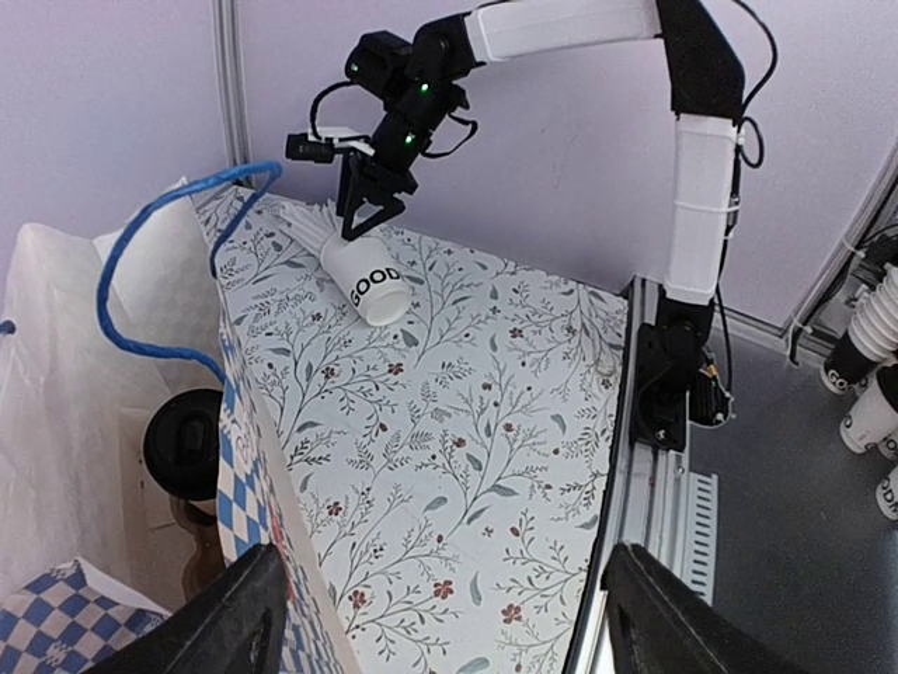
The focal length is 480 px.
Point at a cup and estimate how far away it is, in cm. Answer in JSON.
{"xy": [362, 267], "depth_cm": 54.8}
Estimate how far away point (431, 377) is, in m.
0.536
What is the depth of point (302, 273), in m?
0.636
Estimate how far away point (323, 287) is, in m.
0.619
